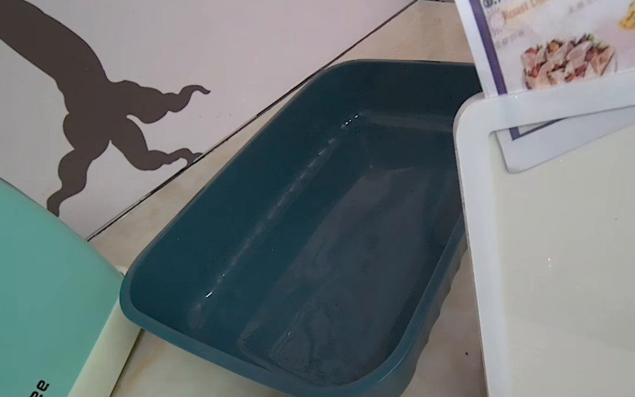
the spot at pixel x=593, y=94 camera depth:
10 cm
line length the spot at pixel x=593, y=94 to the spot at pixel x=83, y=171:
58 cm
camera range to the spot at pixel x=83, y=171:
57 cm
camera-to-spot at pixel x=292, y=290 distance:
37 cm
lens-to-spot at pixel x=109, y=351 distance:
36 cm
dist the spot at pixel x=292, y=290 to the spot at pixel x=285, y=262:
3 cm
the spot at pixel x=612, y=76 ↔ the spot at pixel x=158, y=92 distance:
57 cm
